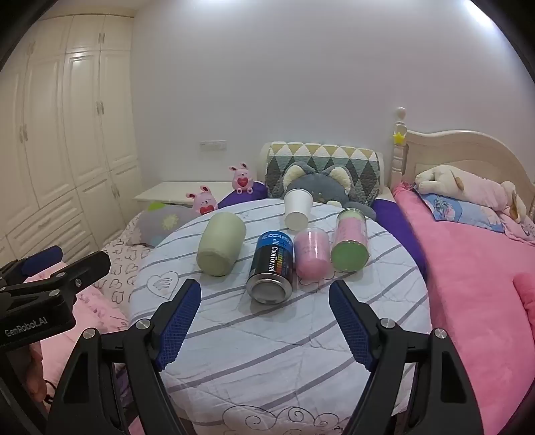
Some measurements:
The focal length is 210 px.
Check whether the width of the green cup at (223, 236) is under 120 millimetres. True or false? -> True
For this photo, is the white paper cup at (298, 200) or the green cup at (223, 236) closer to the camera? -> The green cup
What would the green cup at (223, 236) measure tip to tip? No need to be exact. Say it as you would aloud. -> One hundred twenty-one millimetres
